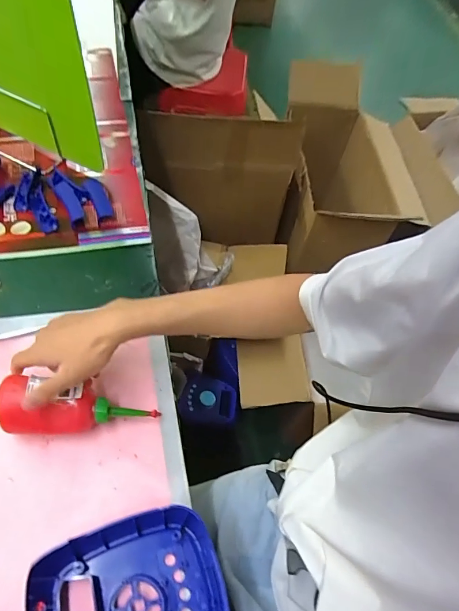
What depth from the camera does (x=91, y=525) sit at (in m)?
0.352

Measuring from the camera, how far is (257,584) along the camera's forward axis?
46.6 cm

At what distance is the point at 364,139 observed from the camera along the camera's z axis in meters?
1.633

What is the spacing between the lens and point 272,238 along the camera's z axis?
138.2cm

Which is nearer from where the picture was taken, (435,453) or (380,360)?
(435,453)

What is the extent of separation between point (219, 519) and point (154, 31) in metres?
1.349

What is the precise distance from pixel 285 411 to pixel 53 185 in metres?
0.824

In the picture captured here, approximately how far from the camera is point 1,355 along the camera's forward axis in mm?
471

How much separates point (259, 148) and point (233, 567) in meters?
1.056

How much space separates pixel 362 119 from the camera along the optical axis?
160.5cm

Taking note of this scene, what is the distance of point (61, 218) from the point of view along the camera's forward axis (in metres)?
0.648

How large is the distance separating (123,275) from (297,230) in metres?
0.903

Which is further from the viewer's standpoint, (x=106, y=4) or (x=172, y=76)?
(x=172, y=76)

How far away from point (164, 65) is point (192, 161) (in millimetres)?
414

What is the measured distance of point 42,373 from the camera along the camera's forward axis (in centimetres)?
41.8

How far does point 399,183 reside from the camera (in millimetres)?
1587

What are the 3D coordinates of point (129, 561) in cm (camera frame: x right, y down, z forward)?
(-10.4, 26.5, 33.0)

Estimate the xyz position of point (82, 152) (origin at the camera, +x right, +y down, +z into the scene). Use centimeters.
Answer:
(-24.5, -22.3, 70.1)

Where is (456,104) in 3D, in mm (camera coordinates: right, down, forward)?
(783, -634, 1665)

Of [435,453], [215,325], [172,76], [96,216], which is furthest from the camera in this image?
[172,76]

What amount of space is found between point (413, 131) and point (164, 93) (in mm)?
882

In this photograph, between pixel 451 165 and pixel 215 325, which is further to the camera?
pixel 451 165

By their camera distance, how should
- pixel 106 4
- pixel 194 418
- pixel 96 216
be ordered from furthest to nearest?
pixel 106 4 → pixel 194 418 → pixel 96 216
